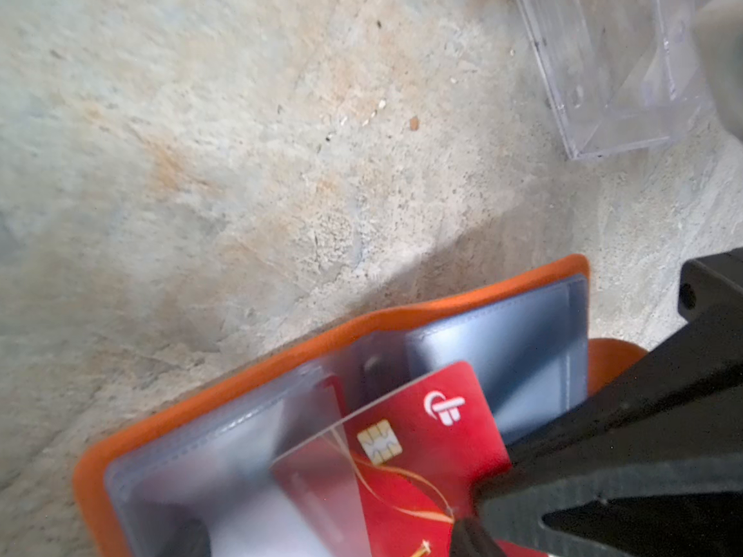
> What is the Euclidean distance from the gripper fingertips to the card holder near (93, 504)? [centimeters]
Around 4.8 centimeters, I'd say.
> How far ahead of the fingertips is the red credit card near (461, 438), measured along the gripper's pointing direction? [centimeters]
2.1 centimeters in the pointing direction.
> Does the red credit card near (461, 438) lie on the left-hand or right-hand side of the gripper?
My answer: right.
